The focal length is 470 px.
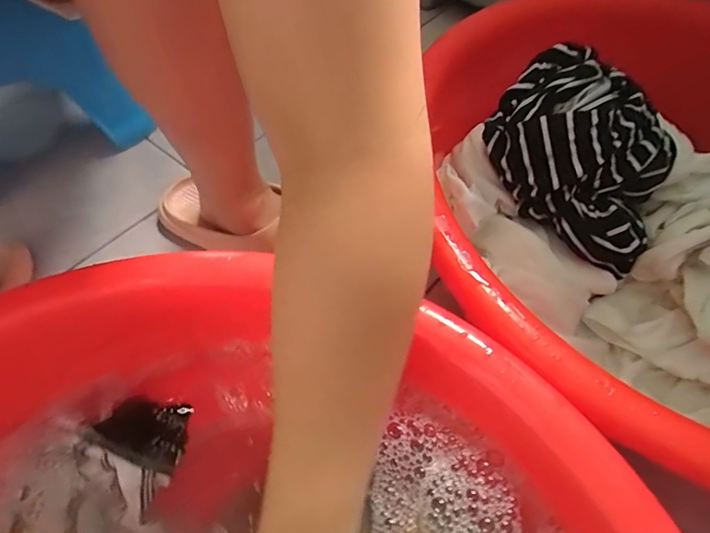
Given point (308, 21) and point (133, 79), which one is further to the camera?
point (133, 79)

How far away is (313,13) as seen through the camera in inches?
6.40

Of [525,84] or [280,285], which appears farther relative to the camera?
[525,84]

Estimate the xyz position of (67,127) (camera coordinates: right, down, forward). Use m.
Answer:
(-0.441, -0.214, 0.716)

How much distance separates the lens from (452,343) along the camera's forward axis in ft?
0.91

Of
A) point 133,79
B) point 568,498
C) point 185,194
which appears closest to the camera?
point 568,498

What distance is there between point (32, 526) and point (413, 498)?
227mm

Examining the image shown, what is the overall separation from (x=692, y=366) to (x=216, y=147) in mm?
427

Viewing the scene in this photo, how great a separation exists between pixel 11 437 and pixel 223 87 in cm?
26.2

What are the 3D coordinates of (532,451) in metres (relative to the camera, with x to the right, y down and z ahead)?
(0.098, 0.102, 0.259)

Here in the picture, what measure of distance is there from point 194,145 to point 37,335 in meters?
0.17

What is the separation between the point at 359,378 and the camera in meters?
0.23

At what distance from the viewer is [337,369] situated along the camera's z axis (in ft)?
0.75

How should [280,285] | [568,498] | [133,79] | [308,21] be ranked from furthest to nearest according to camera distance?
[133,79], [568,498], [280,285], [308,21]

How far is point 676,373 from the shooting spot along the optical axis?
0.40 m

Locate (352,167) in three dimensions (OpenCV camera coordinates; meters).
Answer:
(-0.001, -0.039, 0.184)

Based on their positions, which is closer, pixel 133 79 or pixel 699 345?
pixel 133 79

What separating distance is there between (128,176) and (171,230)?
115 millimetres

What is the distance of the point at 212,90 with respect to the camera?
0.994ft

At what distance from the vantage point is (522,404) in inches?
10.17

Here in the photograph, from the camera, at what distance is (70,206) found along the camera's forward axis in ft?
1.79

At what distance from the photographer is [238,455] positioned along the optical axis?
1.038ft

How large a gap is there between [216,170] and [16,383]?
20.7 centimetres
